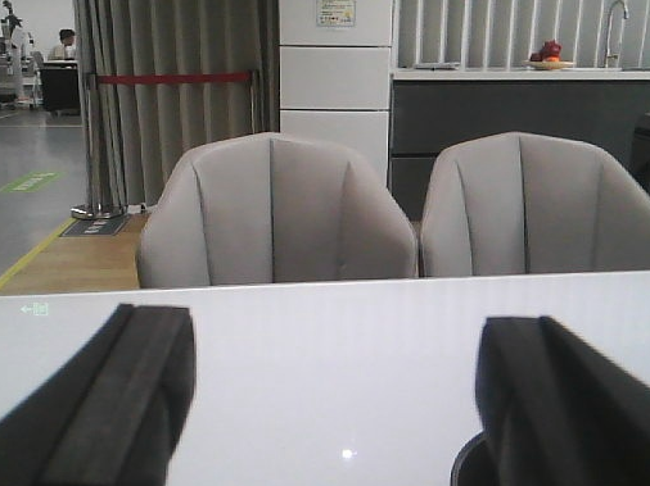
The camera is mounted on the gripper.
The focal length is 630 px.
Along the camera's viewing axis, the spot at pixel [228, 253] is 114.5 centimeters out.
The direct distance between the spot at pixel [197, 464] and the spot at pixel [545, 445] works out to 49.5 centimeters.
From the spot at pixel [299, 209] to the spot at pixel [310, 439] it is 64.8 centimeters.
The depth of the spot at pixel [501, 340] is 10.6 centimeters.
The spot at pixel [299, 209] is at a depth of 117.1 centimeters.
